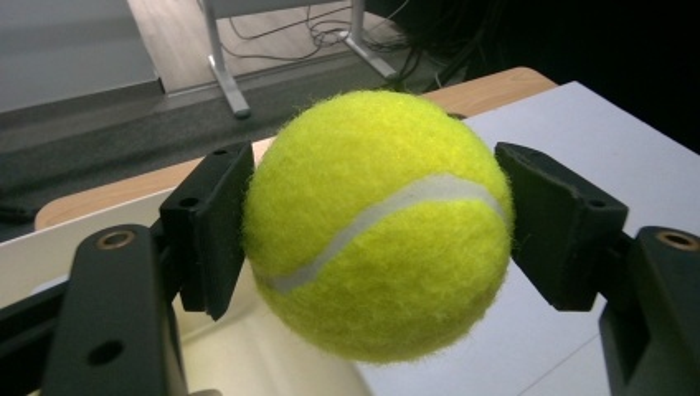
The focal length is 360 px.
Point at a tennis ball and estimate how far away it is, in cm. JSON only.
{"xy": [377, 207], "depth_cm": 7.4}
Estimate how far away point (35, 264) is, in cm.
19.1
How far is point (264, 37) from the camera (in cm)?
208.1
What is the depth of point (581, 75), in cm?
125.2
